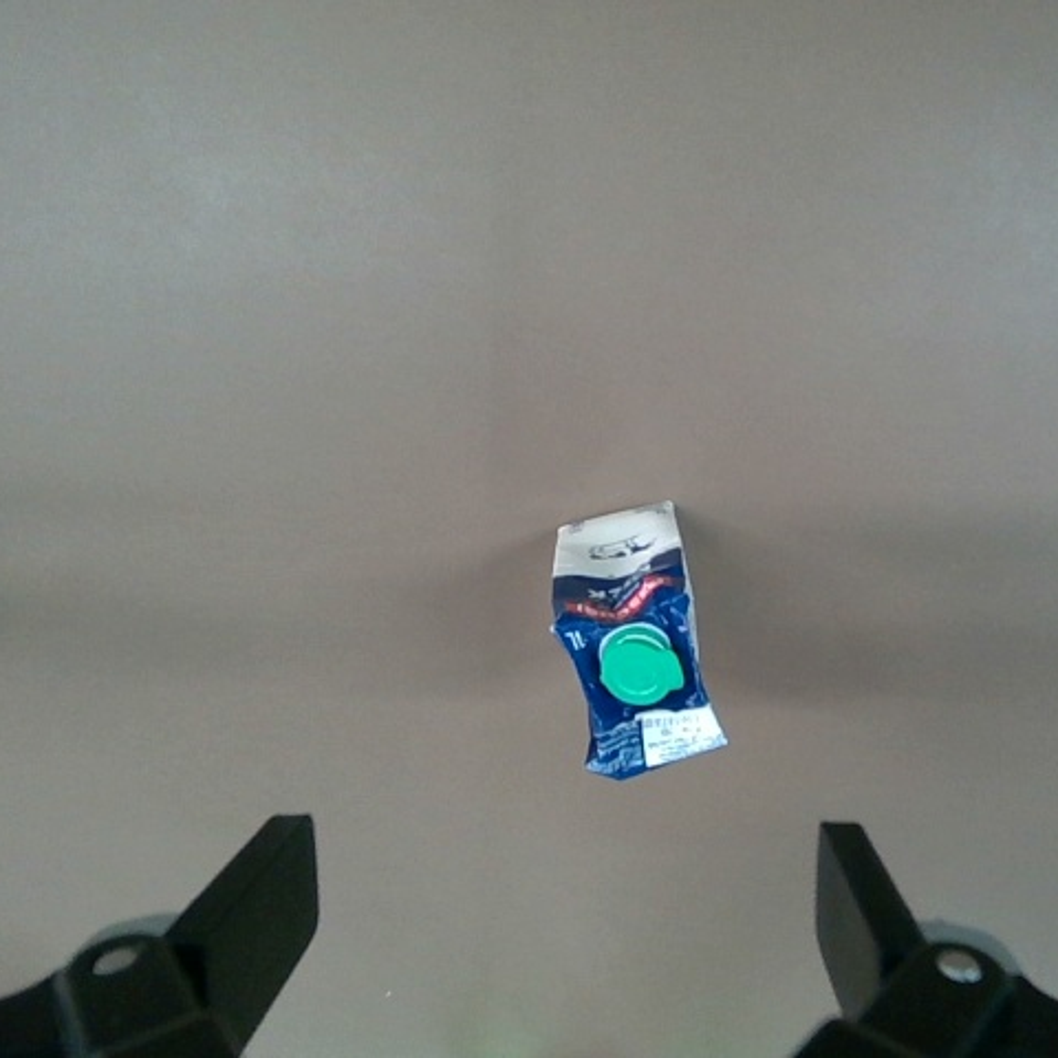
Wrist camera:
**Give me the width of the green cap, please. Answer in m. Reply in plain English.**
Around 0.032 m across.

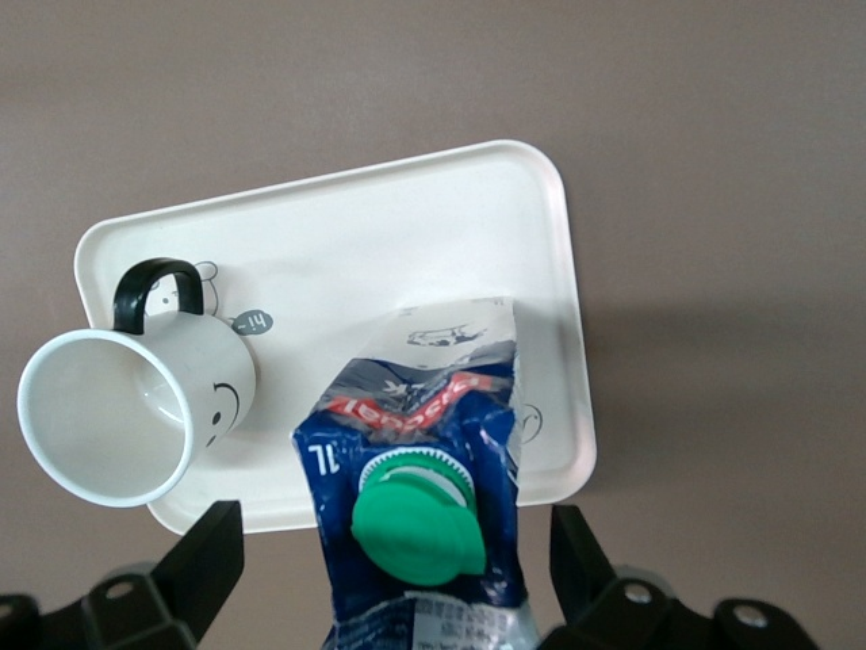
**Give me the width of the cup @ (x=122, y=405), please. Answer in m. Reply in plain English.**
Around 0.083 m across.

